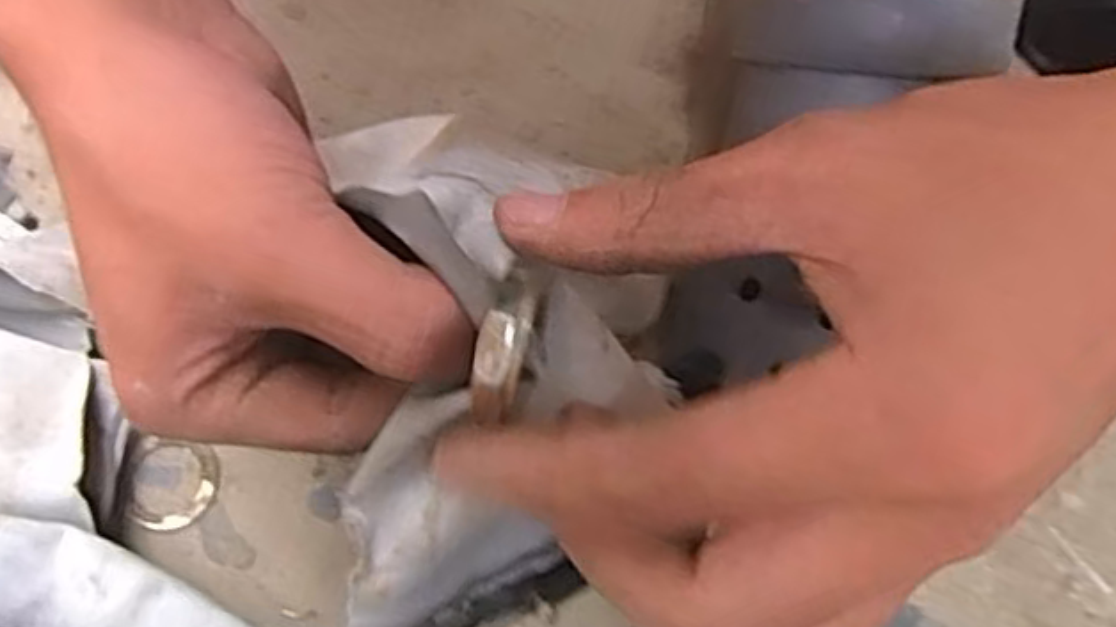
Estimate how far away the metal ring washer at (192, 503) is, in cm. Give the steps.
Edge pixels: (169, 443), (169, 536)
Actual size ≈ 3.1 cm
Apparent size = 536 - 443 = 93 px
Focal length ≈ 1030 px
Distance from the camera = focal length * actual size / apparent size = 1030 * 3.1 / 93 = 34.3 cm
